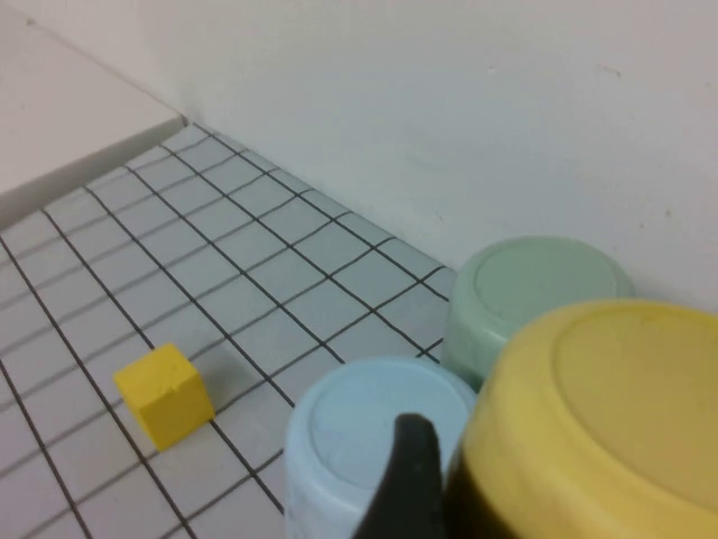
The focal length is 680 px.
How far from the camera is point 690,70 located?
0.268m

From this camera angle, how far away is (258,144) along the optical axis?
0.607m

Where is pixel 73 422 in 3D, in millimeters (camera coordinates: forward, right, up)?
(403, -163, -85)

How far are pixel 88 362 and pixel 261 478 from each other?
0.160m

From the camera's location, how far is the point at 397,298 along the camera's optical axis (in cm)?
44.9

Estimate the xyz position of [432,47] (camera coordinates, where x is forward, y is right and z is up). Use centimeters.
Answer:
(37.6, 4.5, 12.7)

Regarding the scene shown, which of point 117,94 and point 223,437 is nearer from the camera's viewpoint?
point 223,437

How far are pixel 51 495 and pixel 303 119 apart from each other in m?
0.312

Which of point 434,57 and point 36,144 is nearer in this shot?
point 434,57

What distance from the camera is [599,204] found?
0.336m

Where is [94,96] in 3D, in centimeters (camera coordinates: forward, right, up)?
(79.4, -29.7, 21.2)

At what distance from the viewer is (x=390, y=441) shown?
0.615 ft

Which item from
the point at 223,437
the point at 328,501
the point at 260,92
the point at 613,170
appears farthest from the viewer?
the point at 260,92

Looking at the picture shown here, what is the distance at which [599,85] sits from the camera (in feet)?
1.000

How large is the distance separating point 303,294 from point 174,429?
13.2cm

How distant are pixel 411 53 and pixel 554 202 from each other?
0.120 m

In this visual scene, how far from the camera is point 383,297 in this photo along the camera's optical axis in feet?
1.480

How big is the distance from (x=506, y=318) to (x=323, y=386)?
66 millimetres

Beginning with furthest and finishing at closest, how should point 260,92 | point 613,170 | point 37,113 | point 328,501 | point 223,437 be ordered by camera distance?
1. point 37,113
2. point 260,92
3. point 223,437
4. point 613,170
5. point 328,501

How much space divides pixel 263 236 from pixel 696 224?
1.029 ft

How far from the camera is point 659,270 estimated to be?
12.88 inches

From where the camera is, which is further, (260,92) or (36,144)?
(36,144)

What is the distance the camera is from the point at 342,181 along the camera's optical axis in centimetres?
52.3
